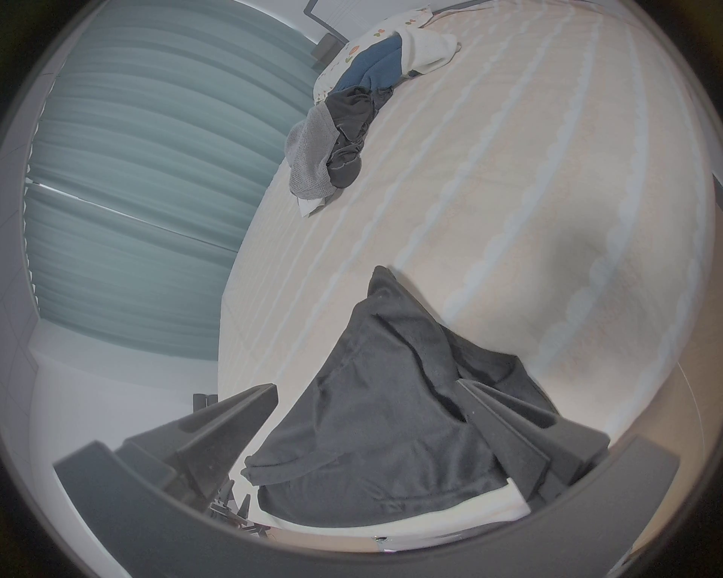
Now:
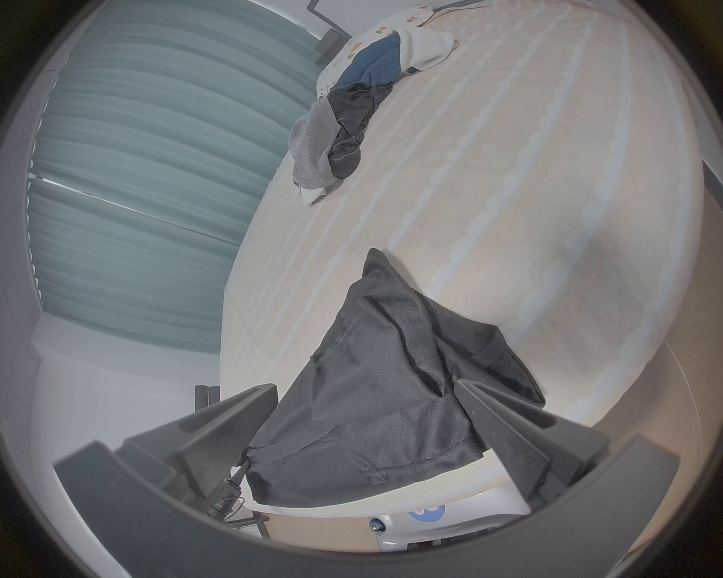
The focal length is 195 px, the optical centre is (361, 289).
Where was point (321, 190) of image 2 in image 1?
[319, 200]
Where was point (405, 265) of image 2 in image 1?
[413, 288]
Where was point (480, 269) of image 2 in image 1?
[497, 297]
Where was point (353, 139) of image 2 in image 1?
[353, 146]
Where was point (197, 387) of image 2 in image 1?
[195, 396]
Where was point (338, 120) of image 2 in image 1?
[337, 126]
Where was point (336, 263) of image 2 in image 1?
[337, 281]
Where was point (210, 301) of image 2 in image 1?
[208, 309]
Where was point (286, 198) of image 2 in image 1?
[283, 207]
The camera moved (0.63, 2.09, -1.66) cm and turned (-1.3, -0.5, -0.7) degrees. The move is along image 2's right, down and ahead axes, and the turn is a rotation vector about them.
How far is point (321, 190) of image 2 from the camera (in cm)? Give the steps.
Match in image 1: (319, 200)
Lens distortion: too large to triangulate
Estimated depth ≈ 35.1 cm
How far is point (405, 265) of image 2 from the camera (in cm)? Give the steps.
Match in image 1: (413, 288)
Lens distortion: small
With the camera's turn undone = (413, 288) rotated by (1.3, 0.5, 0.7) degrees = (415, 284)
Shift in y = 284 − 265 = 19 px
Pixels from centre = 284 − 289 = -5 px
Depth = (focal length × move down − pixels from centre × move ahead) ÷ shift = (195 × 2.09 − (-5) × (-1.66)) ÷ 19 = (407.55 − 8.3) ÷ 19 = 399.25 ÷ 19 = 21.0 cm
